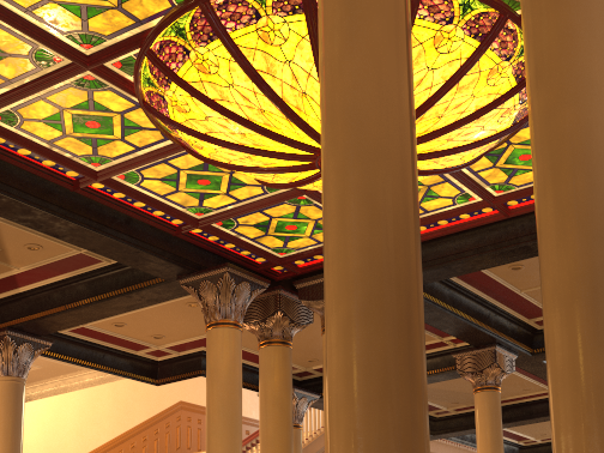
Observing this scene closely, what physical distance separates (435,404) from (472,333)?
5.04 metres

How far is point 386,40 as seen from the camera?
3.93 m

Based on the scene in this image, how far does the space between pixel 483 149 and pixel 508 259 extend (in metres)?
2.47

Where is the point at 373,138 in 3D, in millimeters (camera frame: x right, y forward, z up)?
(250, 3763, 303)

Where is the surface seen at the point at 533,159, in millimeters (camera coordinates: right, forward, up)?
(742, 3374, 216)

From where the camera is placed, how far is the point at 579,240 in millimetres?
3109

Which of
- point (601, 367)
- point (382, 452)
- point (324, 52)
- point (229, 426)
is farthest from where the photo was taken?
point (229, 426)

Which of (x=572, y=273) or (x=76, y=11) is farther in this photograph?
(x=76, y=11)

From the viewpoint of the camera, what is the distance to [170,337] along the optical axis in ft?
44.9

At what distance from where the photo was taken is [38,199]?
9.27m

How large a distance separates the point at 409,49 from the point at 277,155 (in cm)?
383

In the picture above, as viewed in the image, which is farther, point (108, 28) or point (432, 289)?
point (432, 289)

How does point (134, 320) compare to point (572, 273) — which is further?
point (134, 320)

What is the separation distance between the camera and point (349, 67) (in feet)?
12.8

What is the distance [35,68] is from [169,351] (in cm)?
693

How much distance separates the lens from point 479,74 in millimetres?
7234

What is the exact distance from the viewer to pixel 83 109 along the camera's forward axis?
833cm

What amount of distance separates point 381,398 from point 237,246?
7.35 m

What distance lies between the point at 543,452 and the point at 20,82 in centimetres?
1585

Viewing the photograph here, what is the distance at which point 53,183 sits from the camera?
938 cm

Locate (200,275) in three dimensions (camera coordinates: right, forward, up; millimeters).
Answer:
(-987, 10631, -497)

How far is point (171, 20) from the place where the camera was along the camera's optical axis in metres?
7.08

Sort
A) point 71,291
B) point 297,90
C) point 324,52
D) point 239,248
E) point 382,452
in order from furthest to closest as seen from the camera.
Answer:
point 71,291, point 239,248, point 297,90, point 324,52, point 382,452
